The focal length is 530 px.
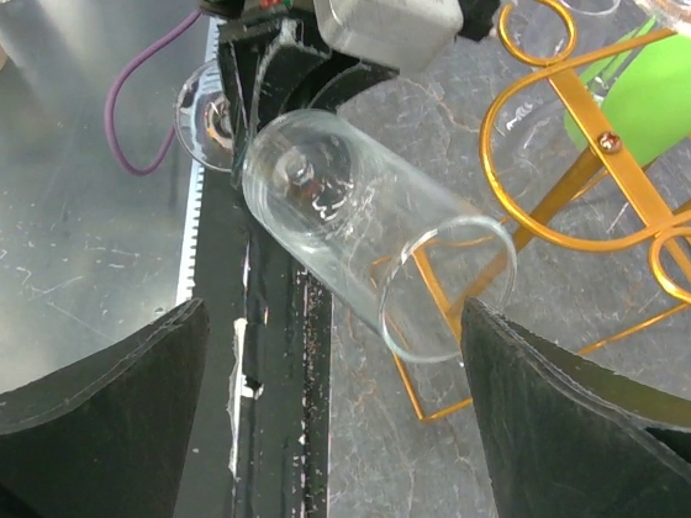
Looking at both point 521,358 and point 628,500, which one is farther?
point 521,358

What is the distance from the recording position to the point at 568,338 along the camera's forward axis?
20.53 inches

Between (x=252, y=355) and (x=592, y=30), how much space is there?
0.42 meters

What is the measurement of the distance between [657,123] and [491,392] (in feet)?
0.98

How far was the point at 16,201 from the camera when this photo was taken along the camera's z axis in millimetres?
559

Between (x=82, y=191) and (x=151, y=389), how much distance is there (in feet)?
1.75

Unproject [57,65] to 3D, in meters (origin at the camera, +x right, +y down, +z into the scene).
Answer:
(-0.348, -0.234, 0.630)

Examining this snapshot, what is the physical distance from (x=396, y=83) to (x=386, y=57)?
1.590ft

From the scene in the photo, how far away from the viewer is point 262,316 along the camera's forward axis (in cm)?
52.1

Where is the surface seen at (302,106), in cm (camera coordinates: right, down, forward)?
(-2.1, -7.5, 25.9)

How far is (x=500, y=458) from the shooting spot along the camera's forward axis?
11.5cm

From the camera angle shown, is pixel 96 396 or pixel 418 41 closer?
pixel 96 396

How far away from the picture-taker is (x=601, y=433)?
0.233ft

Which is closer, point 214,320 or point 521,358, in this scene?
point 521,358

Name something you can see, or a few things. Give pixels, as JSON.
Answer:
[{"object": "wine glass", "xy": [373, 233]}]

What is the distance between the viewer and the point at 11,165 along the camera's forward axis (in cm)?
57.6

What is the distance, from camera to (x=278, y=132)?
21.2 cm

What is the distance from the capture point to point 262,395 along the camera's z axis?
0.49m
